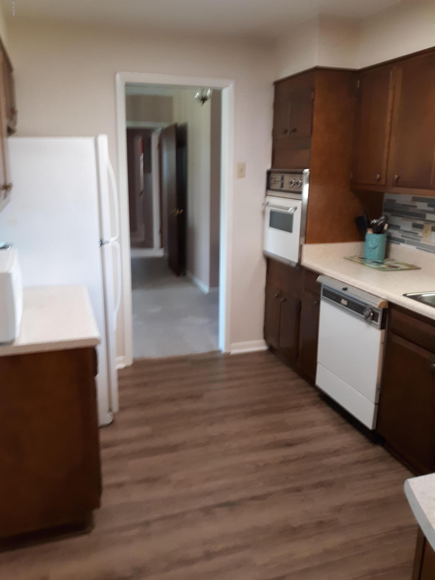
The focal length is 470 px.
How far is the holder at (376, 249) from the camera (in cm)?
320.0
